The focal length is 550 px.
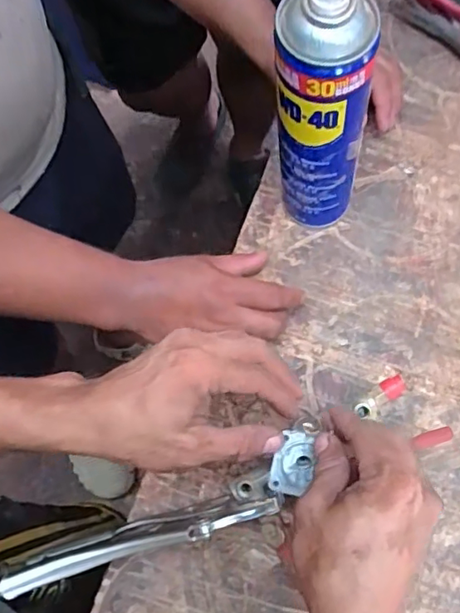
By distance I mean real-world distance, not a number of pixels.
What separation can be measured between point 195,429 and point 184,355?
4.5 centimetres

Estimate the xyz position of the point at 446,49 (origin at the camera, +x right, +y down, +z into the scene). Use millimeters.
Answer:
(214, -250, 548)

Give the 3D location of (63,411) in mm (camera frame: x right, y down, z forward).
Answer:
(-96, 62, 325)

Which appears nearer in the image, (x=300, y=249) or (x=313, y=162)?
(x=313, y=162)

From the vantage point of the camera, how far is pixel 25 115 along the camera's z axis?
47.7 cm

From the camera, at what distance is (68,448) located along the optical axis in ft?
1.07

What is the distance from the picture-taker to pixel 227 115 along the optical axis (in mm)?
1410

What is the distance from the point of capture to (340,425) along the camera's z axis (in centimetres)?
32.8

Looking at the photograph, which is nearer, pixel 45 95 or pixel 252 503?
pixel 252 503

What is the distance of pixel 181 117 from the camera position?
139.5cm

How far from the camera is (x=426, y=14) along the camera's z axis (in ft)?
1.81

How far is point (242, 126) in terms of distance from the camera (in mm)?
1412

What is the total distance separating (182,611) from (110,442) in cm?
18.9

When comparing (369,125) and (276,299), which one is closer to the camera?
(276,299)

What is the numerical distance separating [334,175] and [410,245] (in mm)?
115

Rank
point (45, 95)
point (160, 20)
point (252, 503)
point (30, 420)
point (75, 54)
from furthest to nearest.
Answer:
point (75, 54) > point (160, 20) > point (45, 95) > point (252, 503) > point (30, 420)

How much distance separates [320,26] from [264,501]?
312 mm

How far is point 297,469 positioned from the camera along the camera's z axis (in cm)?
36.2

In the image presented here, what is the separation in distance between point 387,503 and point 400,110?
0.40 metres

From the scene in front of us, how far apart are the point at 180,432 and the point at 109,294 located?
0.489ft

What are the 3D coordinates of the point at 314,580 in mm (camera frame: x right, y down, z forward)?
(44, 143, 268)

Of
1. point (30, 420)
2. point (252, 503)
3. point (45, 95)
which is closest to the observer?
point (30, 420)

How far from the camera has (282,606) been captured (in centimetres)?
40.2
